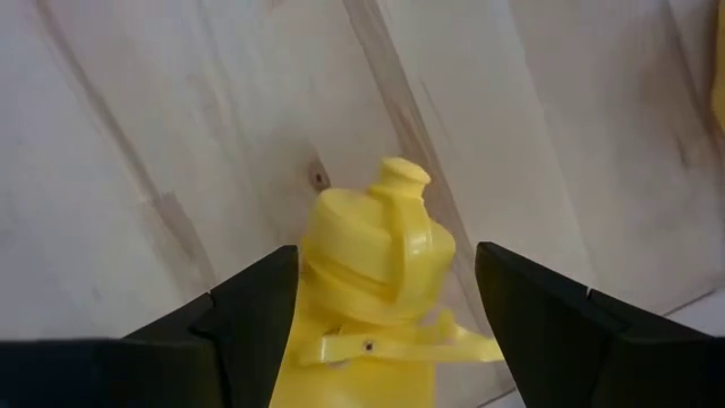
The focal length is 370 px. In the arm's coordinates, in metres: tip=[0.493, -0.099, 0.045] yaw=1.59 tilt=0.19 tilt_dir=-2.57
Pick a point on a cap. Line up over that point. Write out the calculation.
Cap: pixel (385, 258)
Going straight down, the gripper lands at: (397, 265)
Error right in the picture ≈ -0.004 m
Error up in the picture ≈ 0.005 m
Picture right, in the arm's axes = (cos(yaw), sin(yaw)) = (cos(1.59), sin(1.59)) = (-0.019, 1.000)
Picture up, in the arm's axes = (-sin(yaw), cos(yaw)) = (-1.000, -0.019)
Move = error right × picture right + error up × picture up = -0.004 × (-0.019, 1.000) + 0.005 × (-1.000, -0.019) = (-0.005, -0.004) m
New position = tip + move = (0.493, -0.099) + (-0.005, -0.004) = (0.488, -0.103) m
Length of the move = √((-0.005)² + (-0.004)²) = 0.006 m
Lined up before moving (within 0.02 m)? 0.006 < 0.02, so yes
